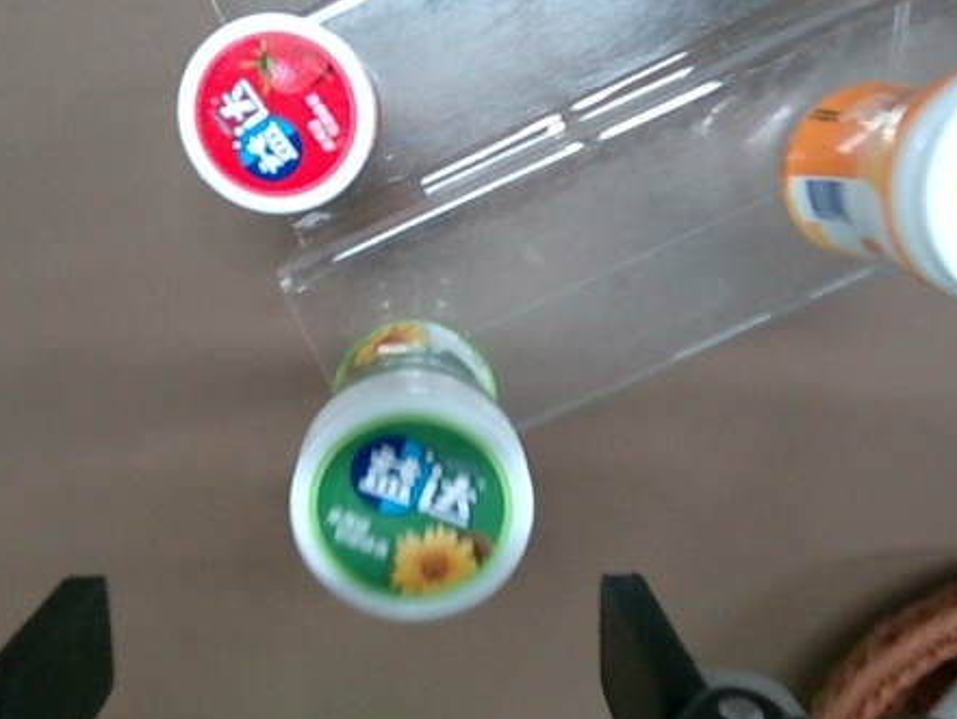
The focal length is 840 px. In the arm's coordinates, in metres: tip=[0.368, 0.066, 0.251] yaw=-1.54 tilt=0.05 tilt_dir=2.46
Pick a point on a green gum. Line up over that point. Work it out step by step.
Green gum: pixel (411, 496)
Where the gripper would land: (377, 513)
Error right in the image ≈ 0.008 m
Error up in the image ≈ 0.004 m
Image right, in the arm's axes = (cos(yaw), sin(yaw)) = (cos(-1.54), sin(-1.54)) = (0.031, -1.000)
Image up, in the arm's axes = (-sin(yaw), cos(yaw)) = (1.000, 0.031)
Move = error right × image right + error up × image up = 0.008 × (0.031, -1.000) + 0.004 × (1.000, 0.031) = (0.004, -0.008) m
Target = tip + move = (0.368, 0.066) + (0.004, -0.008) = (0.372, 0.058) m
Length of the move = √(0.004² + (-0.008)²) = 0.009 m
Lined up before the move (within 0.02 m)? 0.009 < 0.02, so yes
